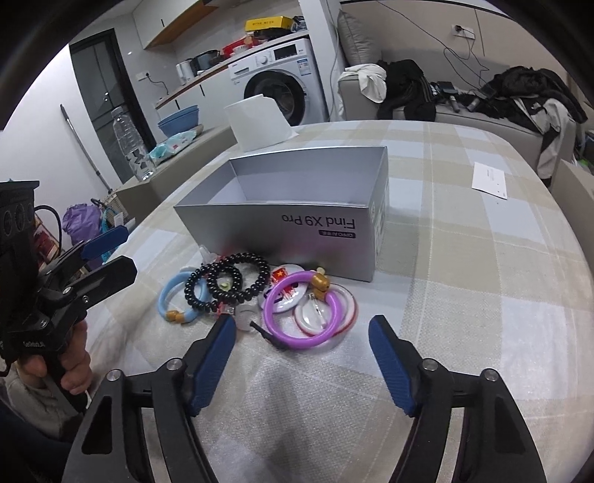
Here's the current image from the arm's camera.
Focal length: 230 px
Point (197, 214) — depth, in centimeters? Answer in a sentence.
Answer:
Relative to the camera, point (197, 214) sits at a depth of 18.4 centimeters.
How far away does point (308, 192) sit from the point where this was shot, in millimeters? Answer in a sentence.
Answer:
The estimated depth of point (308, 192) from the camera is 239 millimeters.
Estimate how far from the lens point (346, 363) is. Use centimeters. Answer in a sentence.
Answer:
Point (346, 363) lies at roughly 12.3 centimeters from the camera.
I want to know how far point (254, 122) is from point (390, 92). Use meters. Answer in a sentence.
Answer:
The real-world distance between point (254, 122) and point (390, 92) is approximately 0.880 meters.
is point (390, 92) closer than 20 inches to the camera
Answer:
No
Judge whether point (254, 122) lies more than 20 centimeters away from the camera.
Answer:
Yes
